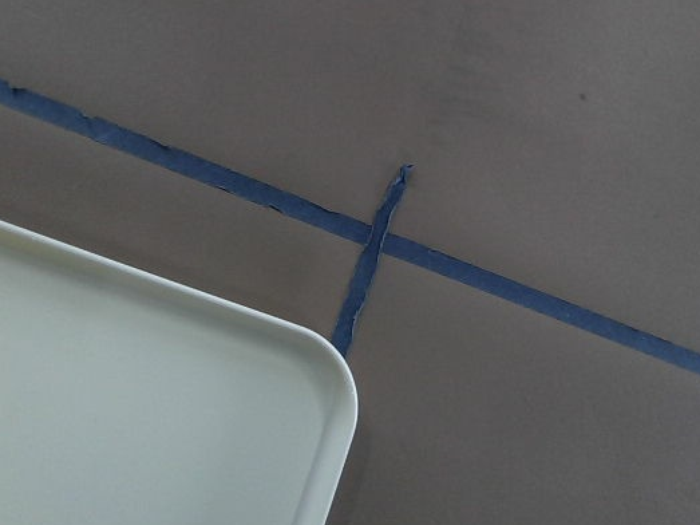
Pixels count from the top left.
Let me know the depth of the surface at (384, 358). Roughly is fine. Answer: That's 28cm.
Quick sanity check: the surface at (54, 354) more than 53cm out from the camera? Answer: No
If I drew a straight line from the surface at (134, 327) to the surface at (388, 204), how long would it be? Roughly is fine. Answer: I'd say 12cm.
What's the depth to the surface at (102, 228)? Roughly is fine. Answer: About 26cm.
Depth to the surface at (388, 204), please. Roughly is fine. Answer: Close to 29cm.
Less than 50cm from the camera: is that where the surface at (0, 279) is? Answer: Yes
